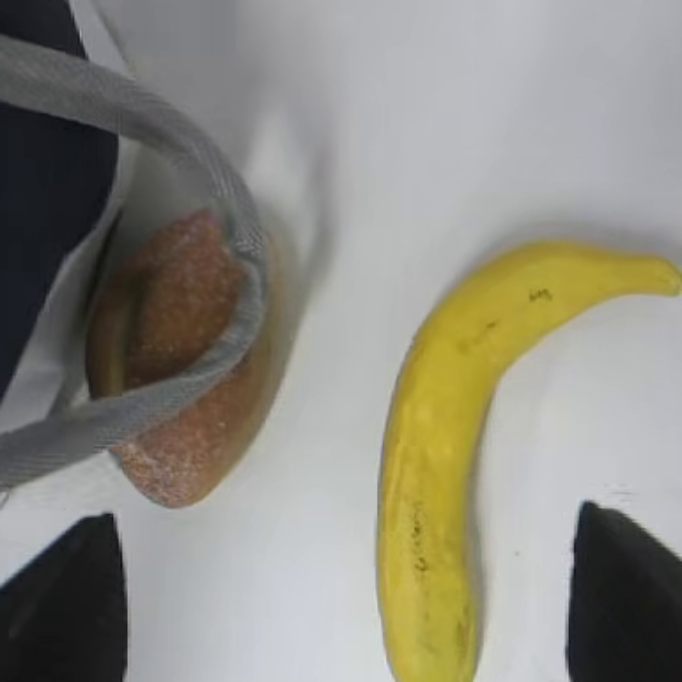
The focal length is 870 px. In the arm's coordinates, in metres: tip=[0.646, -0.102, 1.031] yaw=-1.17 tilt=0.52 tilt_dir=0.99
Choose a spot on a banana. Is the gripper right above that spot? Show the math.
Banana: pixel (447, 480)
Spot straight below the gripper: (513, 451)
Error right in the image ≈ -0.020 m
Error up in the image ≈ -0.009 m
Image right, in the arm's axes = (cos(yaw), sin(yaw)) = (cos(-1.17), sin(-1.17)) = (0.390, -0.921)
Image up, in the arm's axes = (-sin(yaw), cos(yaw)) = (0.921, 0.390)
Move = error right · image right + error up · image up = -0.020 · (0.390, -0.921) + (-0.009) · (0.921, 0.390) = (-0.016, 0.015) m
Target = tip + move = (0.646, -0.102) + (-0.016, 0.015) = (0.630, -0.087) m
Length of the move = √((-0.016)² + 0.015²) = 0.022 m
Lined up (within 0.02 m)? 0.022 ≥ 0.02, so no
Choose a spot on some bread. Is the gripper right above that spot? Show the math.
Bread: pixel (204, 440)
Spot straight below the gripper: (513, 451)
Error right in the image ≈ -0.107 m
Error up in the image ≈ 0.007 m
Image right, in the arm's axes = (cos(yaw), sin(yaw)) = (cos(-1.17), sin(-1.17)) = (0.390, -0.921)
Image up, in the arm's axes = (-sin(yaw), cos(yaw)) = (0.921, 0.390)
Move = error right · image right + error up · image up = -0.107 · (0.390, -0.921) + 0.007 · (0.921, 0.390) = (-0.035, 0.101) m
Target = tip + move = (0.646, -0.102) + (-0.035, 0.101) = (0.611, -0.001) m
Length of the move = √((-0.035)² + 0.101²) = 0.107 m
Lined up (within 0.02 m)? 0.107 ≥ 0.02, so no
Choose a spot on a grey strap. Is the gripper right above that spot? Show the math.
Grey strap: pixel (50, 434)
Spot straight below the gripper: (513, 451)
Error right in the image ≈ -0.118 m
Error up in the image ≈ 0.013 m
Image right, in the arm's axes = (cos(yaw), sin(yaw)) = (cos(-1.17), sin(-1.17)) = (0.390, -0.921)
Image up, in the arm's axes = (-sin(yaw), cos(yaw)) = (0.921, 0.390)
Move = error right · image right + error up · image up = -0.118 · (0.390, -0.921) + 0.013 · (0.921, 0.390) = (-0.034, 0.114) m
Target = tip + move = (0.646, -0.102) + (-0.034, 0.114) = (0.612, 0.012) m
Length of the move = √((-0.034)² + 0.114²) = 0.119 m
Lined up (within 0.02 m)? 0.119 ≥ 0.02, so no
